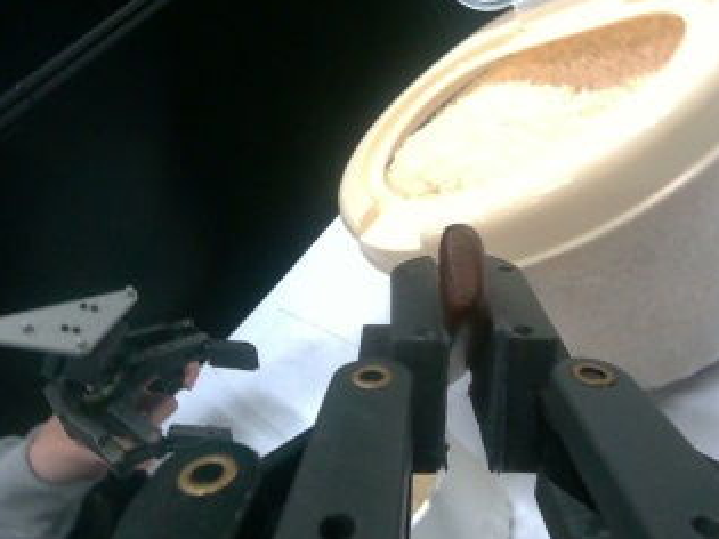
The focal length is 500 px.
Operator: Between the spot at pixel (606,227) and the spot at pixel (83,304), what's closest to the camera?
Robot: the spot at pixel (606,227)
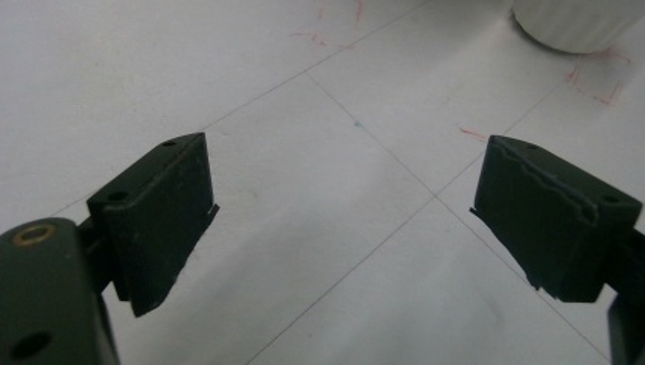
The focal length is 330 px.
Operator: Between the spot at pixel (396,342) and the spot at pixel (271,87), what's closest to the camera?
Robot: the spot at pixel (396,342)
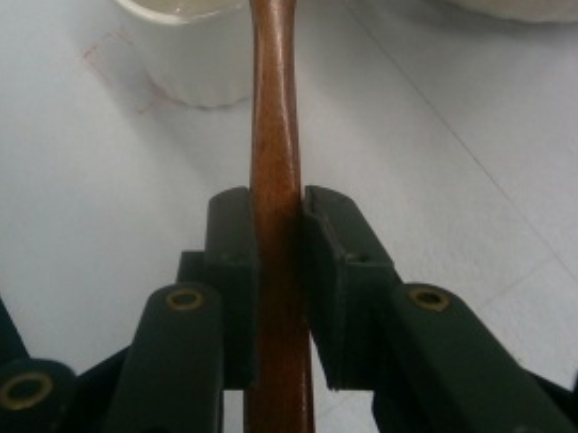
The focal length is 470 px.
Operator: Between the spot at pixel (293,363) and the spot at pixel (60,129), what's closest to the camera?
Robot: the spot at pixel (293,363)
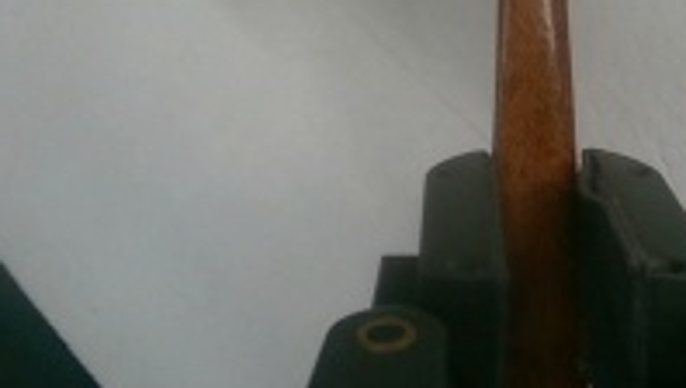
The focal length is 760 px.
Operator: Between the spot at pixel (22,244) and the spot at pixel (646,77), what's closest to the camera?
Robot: the spot at pixel (646,77)
